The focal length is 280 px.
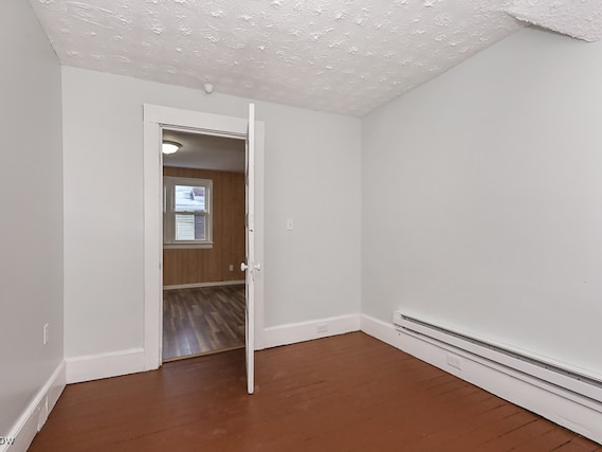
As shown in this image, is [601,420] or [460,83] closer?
[601,420]

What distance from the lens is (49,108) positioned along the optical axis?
5.88 ft

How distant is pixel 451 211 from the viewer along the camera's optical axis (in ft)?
7.47

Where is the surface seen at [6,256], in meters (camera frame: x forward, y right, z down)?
(1.26, -1.35, 0.14)

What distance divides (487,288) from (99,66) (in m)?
3.27

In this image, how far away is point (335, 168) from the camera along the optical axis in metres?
3.11

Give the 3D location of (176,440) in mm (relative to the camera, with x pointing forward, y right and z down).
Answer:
(1510, -676, 1163)

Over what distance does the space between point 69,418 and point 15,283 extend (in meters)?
0.94

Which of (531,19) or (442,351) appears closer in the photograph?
(531,19)

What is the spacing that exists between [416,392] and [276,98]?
8.83ft

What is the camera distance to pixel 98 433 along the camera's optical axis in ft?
5.10

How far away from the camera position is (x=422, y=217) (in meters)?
2.52

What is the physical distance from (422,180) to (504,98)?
31.6 inches

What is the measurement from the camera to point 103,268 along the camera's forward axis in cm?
216

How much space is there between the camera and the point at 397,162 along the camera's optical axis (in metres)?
2.78

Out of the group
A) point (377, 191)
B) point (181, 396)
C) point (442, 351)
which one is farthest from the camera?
point (377, 191)

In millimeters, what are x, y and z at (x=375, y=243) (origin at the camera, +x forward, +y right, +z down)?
(3052, 796, 194)

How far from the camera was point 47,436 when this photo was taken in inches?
59.5

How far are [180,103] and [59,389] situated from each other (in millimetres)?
2317

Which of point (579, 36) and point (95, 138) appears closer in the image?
point (579, 36)

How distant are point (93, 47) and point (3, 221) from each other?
1.33m

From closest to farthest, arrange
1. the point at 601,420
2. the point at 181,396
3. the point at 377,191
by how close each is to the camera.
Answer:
the point at 601,420 → the point at 181,396 → the point at 377,191

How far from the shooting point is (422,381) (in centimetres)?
214
